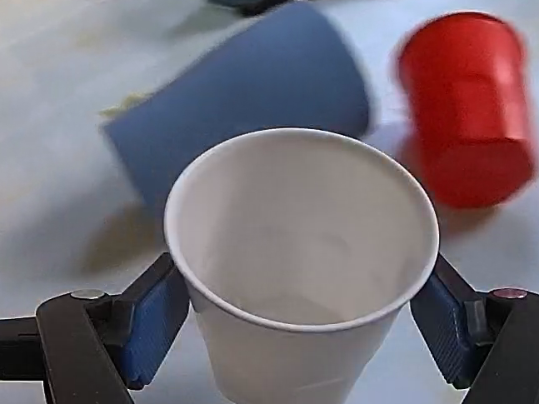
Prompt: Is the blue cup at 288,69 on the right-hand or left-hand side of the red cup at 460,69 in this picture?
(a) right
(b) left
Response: (b) left

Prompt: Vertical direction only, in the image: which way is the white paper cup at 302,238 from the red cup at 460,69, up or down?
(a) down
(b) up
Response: (a) down

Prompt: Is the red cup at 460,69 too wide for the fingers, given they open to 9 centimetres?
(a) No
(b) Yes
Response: (a) No

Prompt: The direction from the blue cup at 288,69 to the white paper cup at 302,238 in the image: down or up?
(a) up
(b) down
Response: (b) down

